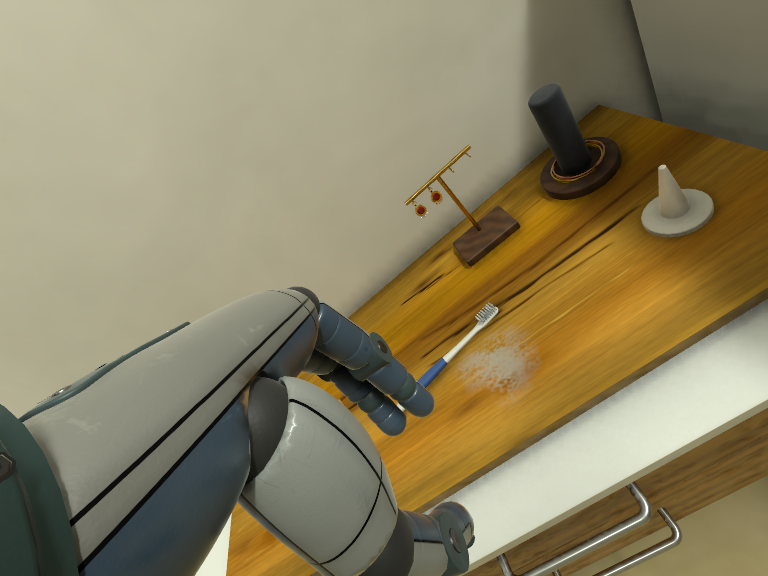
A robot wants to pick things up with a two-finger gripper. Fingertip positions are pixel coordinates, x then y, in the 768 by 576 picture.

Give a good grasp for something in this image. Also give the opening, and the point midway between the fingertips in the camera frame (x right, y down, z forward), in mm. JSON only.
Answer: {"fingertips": [[648, 196], [692, 182]], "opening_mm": 35, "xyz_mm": [281, -97, 365]}

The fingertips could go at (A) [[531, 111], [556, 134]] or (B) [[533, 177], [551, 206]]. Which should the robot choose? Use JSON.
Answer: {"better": "A", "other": "finger_hits_object"}

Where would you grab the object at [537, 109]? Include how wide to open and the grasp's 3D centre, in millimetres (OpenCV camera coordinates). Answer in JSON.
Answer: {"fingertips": [[530, 129], [578, 100]], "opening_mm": 58, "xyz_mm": [205, -209, 450]}

